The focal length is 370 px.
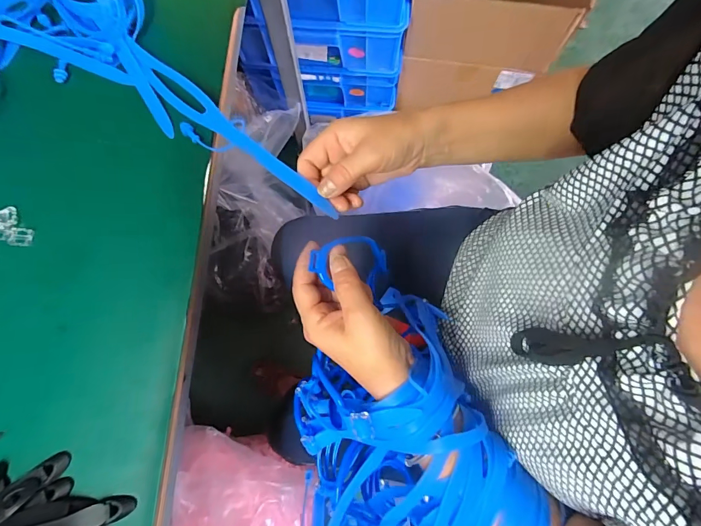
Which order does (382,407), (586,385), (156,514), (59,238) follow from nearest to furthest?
1. (586,385)
2. (382,407)
3. (156,514)
4. (59,238)

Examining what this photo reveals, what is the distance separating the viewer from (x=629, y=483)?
0.645ft

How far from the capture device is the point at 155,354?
32.4 cm

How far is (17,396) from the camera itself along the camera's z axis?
317 millimetres

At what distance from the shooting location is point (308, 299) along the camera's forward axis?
0.293 m

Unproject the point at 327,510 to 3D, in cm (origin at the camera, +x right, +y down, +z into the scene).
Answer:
(-2.3, 25.2, 37.5)

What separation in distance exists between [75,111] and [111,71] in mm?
55

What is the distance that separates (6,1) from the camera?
392mm

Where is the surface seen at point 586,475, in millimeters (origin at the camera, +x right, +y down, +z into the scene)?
(142, 128, 222)

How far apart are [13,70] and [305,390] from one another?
1.468 feet

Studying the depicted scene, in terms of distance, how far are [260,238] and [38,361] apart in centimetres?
64.9

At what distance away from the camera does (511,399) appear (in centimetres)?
30.0

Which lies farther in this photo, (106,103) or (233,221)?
(233,221)

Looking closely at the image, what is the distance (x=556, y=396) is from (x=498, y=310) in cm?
9.2

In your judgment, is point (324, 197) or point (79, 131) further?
point (79, 131)

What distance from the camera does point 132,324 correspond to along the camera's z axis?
13.02 inches

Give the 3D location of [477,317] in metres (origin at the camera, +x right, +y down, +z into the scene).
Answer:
(0.125, 0.054, 0.364)

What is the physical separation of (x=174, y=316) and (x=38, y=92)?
10.88 inches

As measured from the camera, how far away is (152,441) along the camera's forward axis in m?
0.305

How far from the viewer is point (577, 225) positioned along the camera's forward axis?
0.264 m

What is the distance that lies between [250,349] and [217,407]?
6.30 inches

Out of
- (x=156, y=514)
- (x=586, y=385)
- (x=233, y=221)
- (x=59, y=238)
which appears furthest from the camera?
(x=233, y=221)
